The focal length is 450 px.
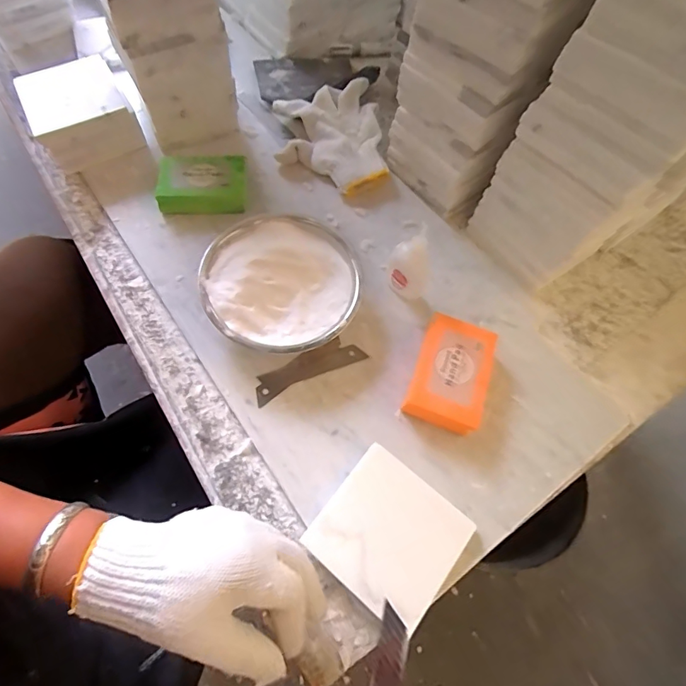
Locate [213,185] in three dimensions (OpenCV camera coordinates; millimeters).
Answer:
(-145, -175, 477)

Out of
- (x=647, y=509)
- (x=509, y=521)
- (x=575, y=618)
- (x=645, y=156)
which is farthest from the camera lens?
(x=647, y=509)

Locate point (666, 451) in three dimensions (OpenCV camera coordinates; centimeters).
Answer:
(93.5, 31.1, 146.5)

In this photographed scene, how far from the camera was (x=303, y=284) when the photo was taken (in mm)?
438

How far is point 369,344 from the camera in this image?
0.444 m

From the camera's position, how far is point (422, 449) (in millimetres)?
408

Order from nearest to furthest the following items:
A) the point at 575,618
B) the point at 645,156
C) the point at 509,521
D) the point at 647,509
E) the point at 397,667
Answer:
the point at 397,667, the point at 645,156, the point at 509,521, the point at 575,618, the point at 647,509

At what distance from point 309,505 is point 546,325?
0.971ft

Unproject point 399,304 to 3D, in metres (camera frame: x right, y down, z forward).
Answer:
(0.054, -0.040, 0.463)

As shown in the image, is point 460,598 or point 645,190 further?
point 460,598

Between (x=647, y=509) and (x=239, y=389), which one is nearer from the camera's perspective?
(x=239, y=389)

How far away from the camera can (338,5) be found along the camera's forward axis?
59.6 centimetres

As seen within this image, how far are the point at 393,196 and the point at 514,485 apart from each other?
1.037 ft

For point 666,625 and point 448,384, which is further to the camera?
point 666,625

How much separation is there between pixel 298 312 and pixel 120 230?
0.229m

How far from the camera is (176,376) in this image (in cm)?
42.0

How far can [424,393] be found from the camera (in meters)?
0.404

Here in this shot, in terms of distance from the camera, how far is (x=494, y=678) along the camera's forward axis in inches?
44.80

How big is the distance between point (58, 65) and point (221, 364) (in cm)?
41.6

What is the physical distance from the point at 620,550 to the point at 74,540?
1.397 meters

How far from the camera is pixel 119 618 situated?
0.837ft

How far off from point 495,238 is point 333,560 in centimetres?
34.8

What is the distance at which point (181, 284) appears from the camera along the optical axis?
0.448 metres
